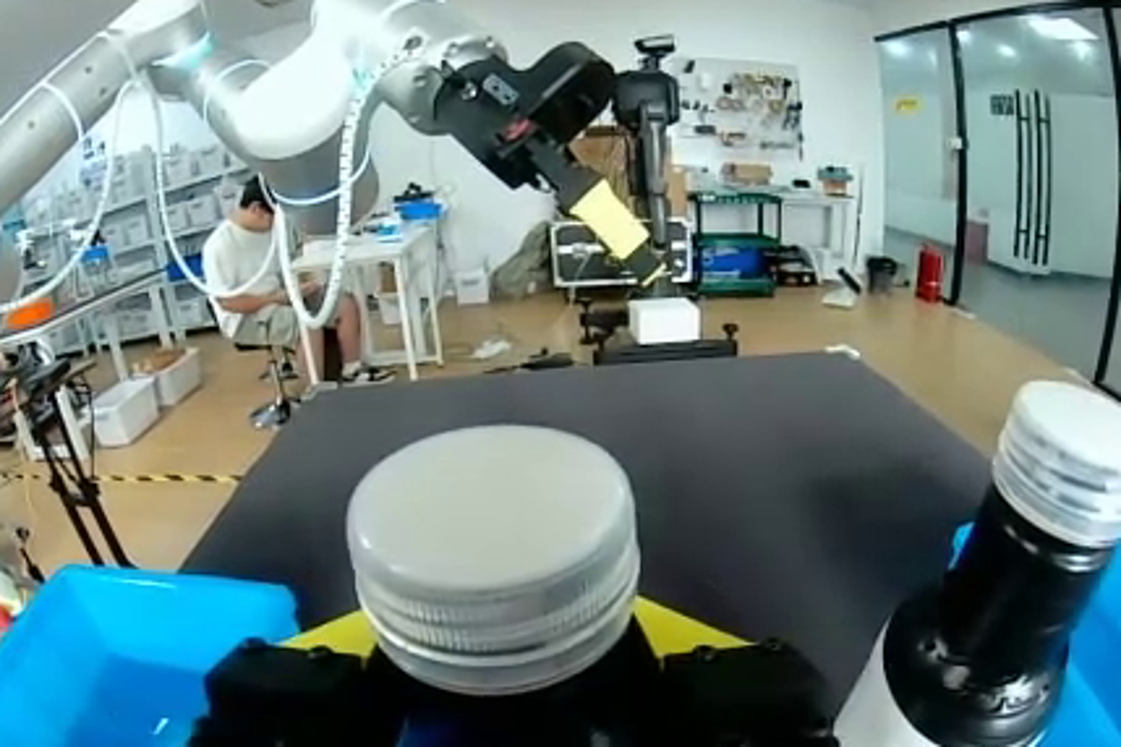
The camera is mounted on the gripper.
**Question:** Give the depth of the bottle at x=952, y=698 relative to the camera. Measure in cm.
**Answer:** ~8.9 cm.

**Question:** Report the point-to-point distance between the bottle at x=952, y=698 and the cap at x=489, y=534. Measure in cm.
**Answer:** ~11.8 cm.

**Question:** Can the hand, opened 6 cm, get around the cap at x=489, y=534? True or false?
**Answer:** True.

